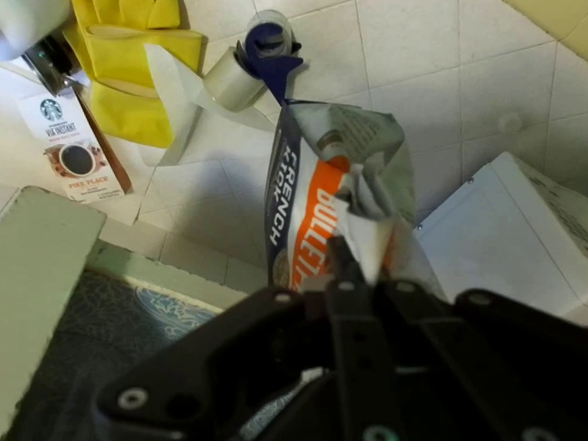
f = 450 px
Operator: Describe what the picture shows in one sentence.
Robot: A black robotic gripper is at a bag labelled French Kick over a white tiled surface, with yellow gloves, a Starbucks Via Instant box, a roll of tape and a white box-like object around it.
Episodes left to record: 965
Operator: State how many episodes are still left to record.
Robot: 965 episodes
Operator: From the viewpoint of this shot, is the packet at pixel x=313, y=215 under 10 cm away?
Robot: No
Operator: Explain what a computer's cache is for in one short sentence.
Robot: It keeps frequently used data close at hand so it can be accessed faster.
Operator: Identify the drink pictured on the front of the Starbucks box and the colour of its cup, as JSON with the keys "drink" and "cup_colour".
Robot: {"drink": "coffee", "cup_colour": "white"}
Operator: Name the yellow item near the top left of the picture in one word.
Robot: Gloves
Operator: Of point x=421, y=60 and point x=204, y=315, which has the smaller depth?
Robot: Point x=204, y=315
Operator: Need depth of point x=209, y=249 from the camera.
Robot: Roughly 73 cm
